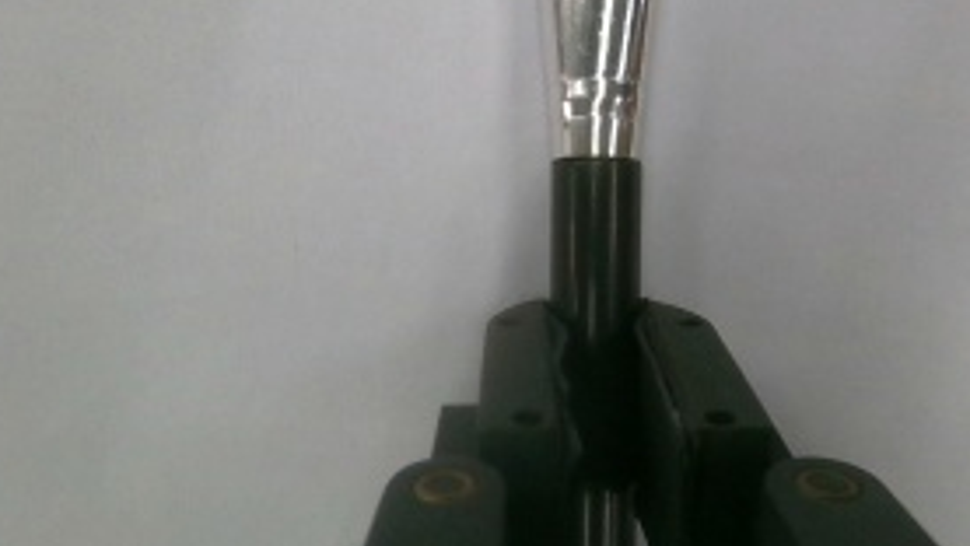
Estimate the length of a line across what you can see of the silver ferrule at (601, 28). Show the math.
Real span ≈ 1.1 cm
Edges: (548, 28), (642, 28)
Apparent span = 642 − 548 = 94 px
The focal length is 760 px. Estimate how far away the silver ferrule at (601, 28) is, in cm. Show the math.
Depth = focal length × real span ÷ apparent span = 760 × 1.1 ÷ 94 = 8.9 cm
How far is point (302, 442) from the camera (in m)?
0.108
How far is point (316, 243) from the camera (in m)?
0.105
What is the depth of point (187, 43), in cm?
10.1
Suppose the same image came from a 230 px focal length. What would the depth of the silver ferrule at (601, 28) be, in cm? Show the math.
Depth = focal length × real span ÷ apparent span = 230 × 1.1 ÷ 94 = 2.7 cm
